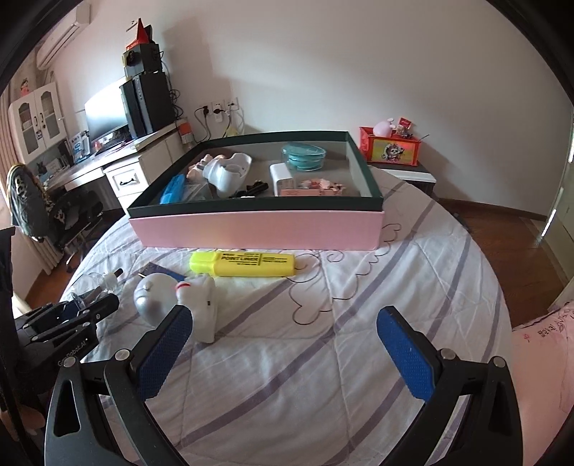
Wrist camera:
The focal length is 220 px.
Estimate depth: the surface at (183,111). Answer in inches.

about 44.1 in

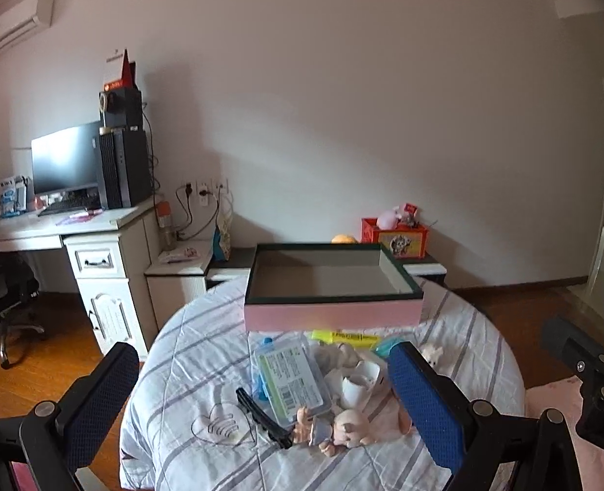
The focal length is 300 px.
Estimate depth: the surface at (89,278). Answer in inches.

about 41.0 in

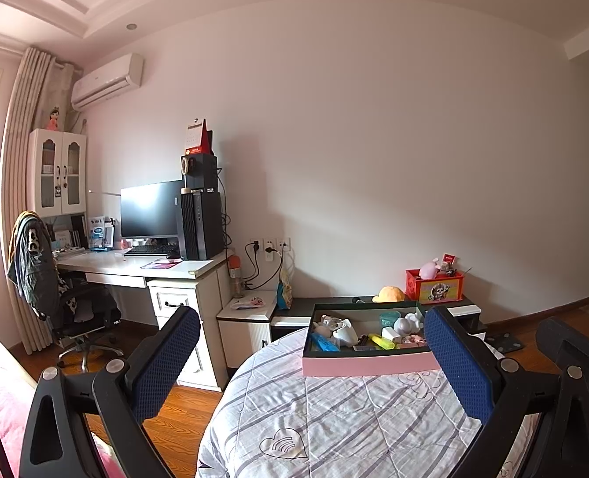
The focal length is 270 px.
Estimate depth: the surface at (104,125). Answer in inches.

about 68.2 in

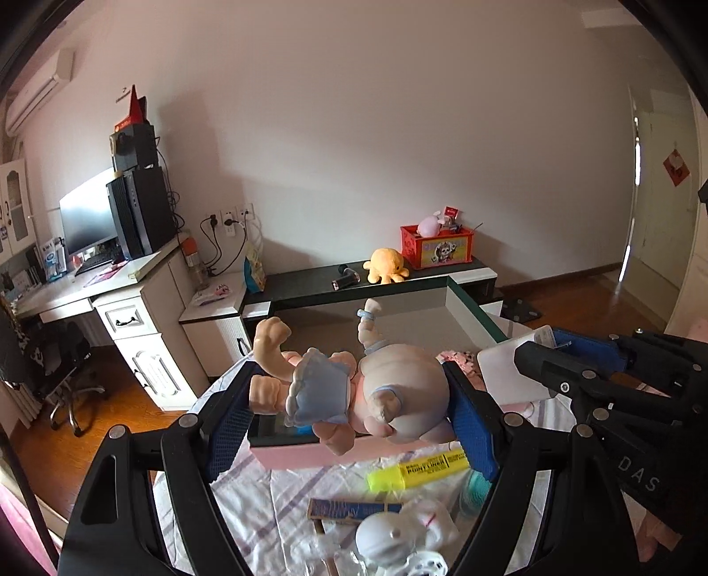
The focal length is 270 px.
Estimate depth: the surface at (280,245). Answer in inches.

about 51.4 in

